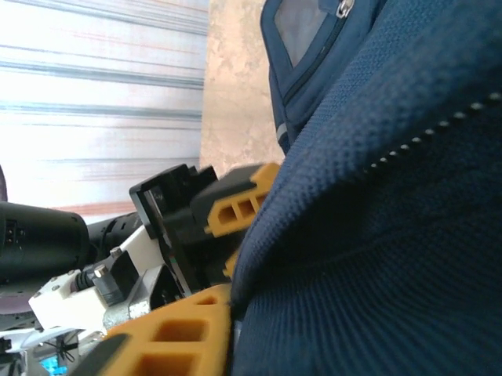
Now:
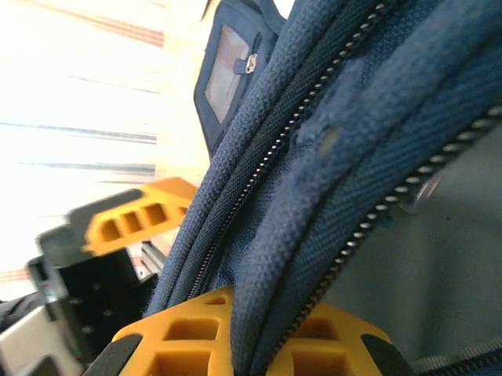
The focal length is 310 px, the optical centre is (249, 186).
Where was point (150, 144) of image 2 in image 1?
[198, 90]
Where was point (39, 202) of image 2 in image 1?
[97, 147]
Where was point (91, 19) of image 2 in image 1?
out of view
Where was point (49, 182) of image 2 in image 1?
[104, 128]
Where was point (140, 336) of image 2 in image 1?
on the gripper
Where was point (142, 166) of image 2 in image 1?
[188, 112]
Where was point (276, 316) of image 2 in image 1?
on the gripper
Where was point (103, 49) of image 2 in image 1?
out of view
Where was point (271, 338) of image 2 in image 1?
on the gripper
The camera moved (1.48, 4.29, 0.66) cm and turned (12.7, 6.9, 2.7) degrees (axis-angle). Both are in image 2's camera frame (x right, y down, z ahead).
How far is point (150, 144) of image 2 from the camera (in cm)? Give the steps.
Same point in image 1: (198, 90)
Lens distortion: small
With the camera's turn undone = (198, 90) rotated by (-12.7, -6.9, -2.7) degrees = (159, 163)
Parallax in y = 163 − 144 = 19 px
Pixels from centre = 163 − 186 = -23 px
Depth = (focal length × move down − pixels from centre × move ahead) / parallax = (310 × 4.29 − (-23) × 0.66) / 19 = (1329.9 − (-15.18)) / 19 = 1345.08 / 19 = 70.8 cm
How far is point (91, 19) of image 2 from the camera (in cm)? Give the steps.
Same point in image 1: out of view, so can't triangulate
Depth ≈ 61.0 cm
